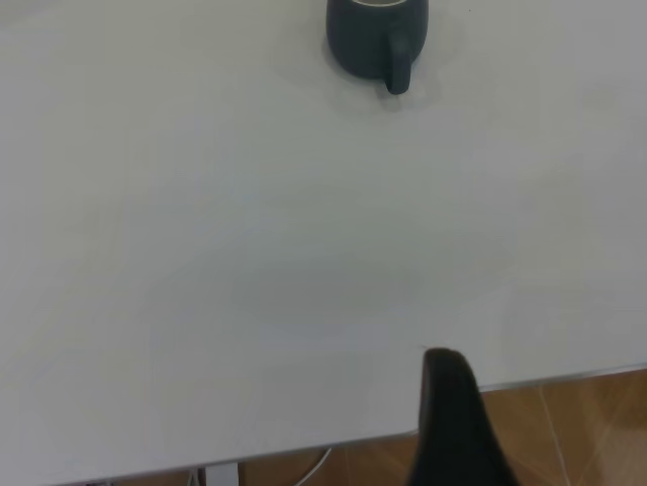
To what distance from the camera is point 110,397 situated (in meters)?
0.436

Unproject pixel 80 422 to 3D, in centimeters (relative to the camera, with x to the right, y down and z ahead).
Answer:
(-17.1, 11.8, 42.9)

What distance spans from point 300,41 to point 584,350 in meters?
0.362

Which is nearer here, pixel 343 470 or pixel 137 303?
pixel 137 303

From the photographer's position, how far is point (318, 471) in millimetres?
1211

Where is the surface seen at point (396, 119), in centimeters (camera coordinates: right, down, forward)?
(5.7, -11.2, 53.3)

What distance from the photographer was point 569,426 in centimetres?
128.9

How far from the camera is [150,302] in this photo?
1.530 ft

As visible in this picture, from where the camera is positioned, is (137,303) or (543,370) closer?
(543,370)

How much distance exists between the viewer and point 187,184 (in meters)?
0.511

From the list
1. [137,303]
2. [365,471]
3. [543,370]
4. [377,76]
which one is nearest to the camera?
[543,370]

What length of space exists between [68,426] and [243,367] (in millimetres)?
124

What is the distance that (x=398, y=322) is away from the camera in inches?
17.85

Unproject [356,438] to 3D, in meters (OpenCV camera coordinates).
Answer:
(0.017, 0.127, 0.420)

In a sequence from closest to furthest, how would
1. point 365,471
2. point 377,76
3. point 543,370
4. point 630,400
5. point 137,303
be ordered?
1. point 543,370
2. point 137,303
3. point 377,76
4. point 365,471
5. point 630,400

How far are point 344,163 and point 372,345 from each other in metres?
0.159

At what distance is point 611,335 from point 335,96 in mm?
295

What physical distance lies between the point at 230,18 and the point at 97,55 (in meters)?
0.127

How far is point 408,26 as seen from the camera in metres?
0.514

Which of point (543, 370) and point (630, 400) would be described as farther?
point (630, 400)

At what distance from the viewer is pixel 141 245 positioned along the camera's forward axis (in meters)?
0.488

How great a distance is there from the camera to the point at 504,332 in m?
0.447

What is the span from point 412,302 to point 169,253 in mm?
192
